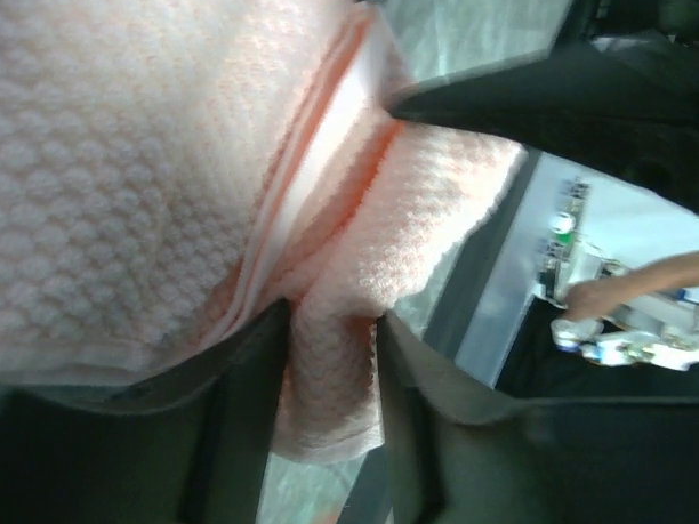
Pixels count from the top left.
the point at <251, 505> rearward offset from the point at <38, 13>:
0.03 metres
the point at <282, 243>/the point at <9, 175> closer to camera:
the point at <9, 175>
farther of the point at <632, 207> and the point at <658, 467>:
the point at <632, 207>
the point at <426, 134> depth estimate:
0.14 metres
